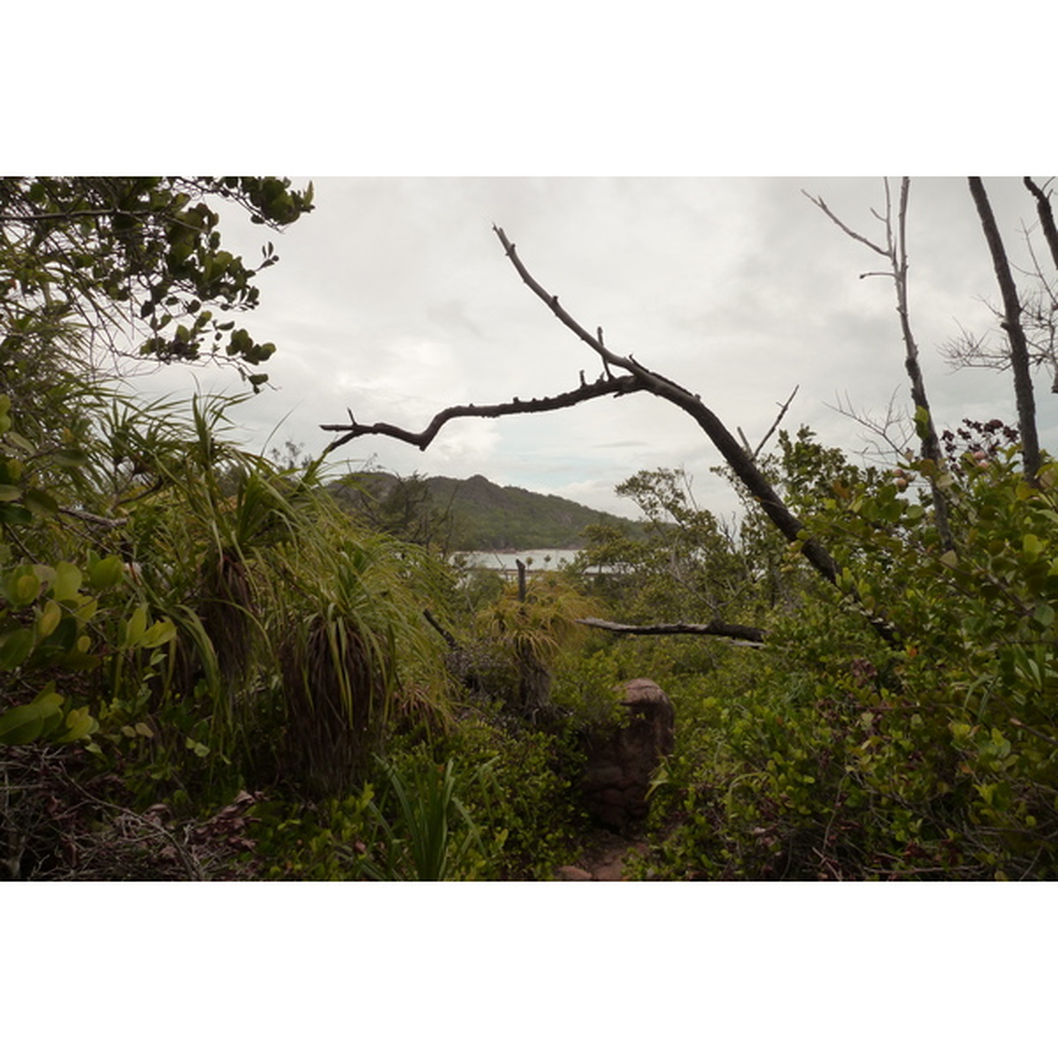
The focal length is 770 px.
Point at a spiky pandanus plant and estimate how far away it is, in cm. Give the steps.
Location: (353, 656)
Opposite edges: (318, 794), (381, 536)
Apparent span = sqrt((381 - 318)**2 + (794 - 536)**2) = 266 px
Physical span ~ 149.3 cm
Depth = focal length * physical span / apparent span = 770 * 149.3 / 266 = 432.2 cm
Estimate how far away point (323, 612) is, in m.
4.210
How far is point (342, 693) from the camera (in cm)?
412.0
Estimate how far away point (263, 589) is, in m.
4.239
